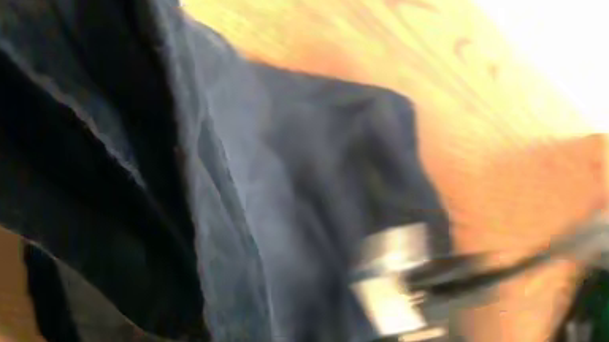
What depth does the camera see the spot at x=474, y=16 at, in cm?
66.1
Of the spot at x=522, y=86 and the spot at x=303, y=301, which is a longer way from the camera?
spot at x=522, y=86
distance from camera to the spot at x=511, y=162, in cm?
68.4
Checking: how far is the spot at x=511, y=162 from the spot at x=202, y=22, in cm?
48.7
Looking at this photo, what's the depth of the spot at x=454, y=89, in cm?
59.3
